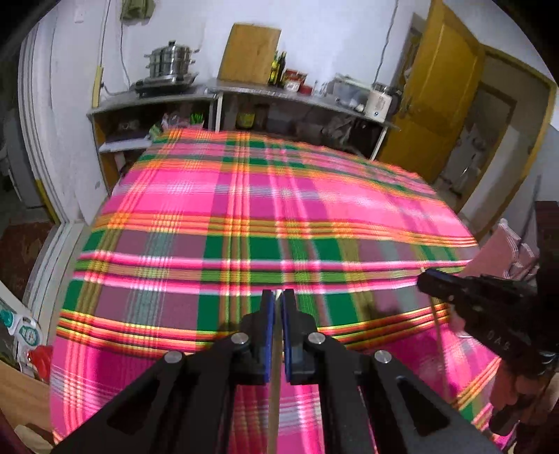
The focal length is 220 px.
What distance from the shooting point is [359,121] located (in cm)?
138.4

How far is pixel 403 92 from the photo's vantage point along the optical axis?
3.294 ft

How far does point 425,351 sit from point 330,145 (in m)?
1.45

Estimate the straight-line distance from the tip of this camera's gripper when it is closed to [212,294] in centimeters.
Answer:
8.6

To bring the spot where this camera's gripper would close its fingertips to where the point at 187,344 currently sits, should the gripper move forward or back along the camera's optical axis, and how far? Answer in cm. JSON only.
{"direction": "forward", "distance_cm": 2.4}

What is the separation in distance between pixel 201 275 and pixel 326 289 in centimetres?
12.9

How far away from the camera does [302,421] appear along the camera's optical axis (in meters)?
0.13

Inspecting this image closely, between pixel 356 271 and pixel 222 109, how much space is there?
129.4cm

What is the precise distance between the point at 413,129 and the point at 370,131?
13.90 inches

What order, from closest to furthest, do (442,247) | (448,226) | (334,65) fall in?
(442,247) → (448,226) → (334,65)

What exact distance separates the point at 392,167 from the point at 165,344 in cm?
65.6

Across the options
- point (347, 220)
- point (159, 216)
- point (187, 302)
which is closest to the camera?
point (187, 302)

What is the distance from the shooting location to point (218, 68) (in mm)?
1030

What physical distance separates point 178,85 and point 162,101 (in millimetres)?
112

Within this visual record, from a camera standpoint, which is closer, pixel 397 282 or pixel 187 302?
pixel 187 302

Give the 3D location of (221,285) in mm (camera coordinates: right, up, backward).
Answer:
(-52, -44, -199)

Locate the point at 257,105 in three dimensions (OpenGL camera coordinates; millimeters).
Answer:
(-118, 868, -1191)

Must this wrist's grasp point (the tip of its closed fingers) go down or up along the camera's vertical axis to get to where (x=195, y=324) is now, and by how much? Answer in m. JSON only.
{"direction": "down", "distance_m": 0.039}

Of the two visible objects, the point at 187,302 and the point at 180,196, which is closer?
the point at 187,302

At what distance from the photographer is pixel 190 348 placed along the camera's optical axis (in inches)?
6.02

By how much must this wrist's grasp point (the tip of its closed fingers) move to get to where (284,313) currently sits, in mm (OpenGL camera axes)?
(4, 0, 32)

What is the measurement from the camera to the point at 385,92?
92.1 centimetres

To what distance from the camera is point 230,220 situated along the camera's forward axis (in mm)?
258

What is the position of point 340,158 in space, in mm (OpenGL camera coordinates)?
(152, 194, -469)

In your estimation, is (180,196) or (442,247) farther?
(442,247)

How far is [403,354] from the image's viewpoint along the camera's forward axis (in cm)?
17.8

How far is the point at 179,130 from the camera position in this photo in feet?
1.39
